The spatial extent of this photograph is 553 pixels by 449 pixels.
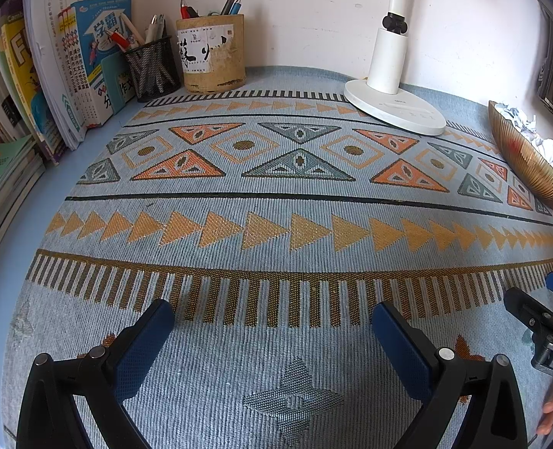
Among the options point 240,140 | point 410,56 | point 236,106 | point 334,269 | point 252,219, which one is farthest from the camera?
point 410,56

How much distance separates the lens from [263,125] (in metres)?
0.227

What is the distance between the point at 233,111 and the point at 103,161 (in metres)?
0.158

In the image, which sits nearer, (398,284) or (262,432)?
(262,432)

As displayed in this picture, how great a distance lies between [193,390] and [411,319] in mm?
118

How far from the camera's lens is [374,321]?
103 millimetres

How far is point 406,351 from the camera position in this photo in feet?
0.225

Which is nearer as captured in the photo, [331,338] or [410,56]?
[331,338]

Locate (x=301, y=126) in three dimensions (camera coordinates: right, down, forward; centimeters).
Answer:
(2.6, -10.1, 22.7)

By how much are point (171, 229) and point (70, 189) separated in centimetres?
15.3

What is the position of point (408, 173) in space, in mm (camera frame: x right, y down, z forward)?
(120, -47, 187)

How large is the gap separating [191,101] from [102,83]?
6.00 inches

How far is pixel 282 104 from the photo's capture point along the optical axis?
26.4 cm

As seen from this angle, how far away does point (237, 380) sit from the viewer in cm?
9.0

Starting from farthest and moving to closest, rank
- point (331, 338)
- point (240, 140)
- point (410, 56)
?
point (410, 56)
point (240, 140)
point (331, 338)

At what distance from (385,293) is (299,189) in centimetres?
9.2

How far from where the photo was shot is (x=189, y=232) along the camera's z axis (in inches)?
5.57

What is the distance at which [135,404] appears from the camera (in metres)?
0.075

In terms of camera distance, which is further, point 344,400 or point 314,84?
point 314,84

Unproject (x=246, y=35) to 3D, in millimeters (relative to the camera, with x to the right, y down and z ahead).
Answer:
(-46, -309, 291)

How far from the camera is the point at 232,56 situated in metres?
0.259

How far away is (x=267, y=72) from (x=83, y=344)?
42.2 centimetres

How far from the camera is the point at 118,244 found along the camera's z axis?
0.438 feet
